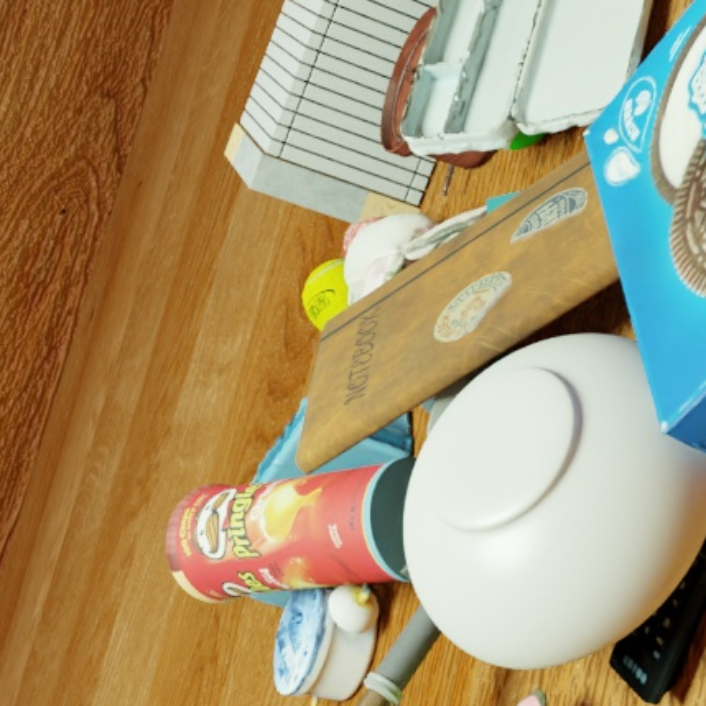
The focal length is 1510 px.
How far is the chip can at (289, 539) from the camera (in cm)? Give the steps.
Edge pixels: (165, 549), (403, 519)
Physical span across the view ≈ 16.6 cm
Span in pixels = sqrt((403 - 165)^2 + (549 - 519)^2) = 240 px
Depth = focal length * physical span / span in pixels = 1510 * 16.6 / 240 = 104.4 cm
